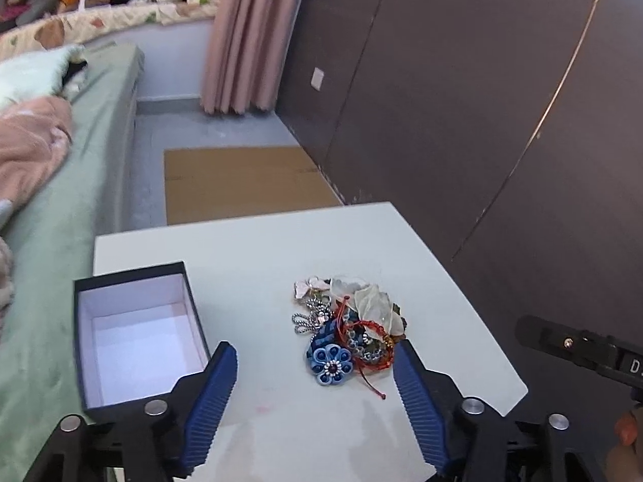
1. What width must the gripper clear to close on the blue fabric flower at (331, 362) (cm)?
3.7
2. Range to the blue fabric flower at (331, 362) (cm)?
27.4
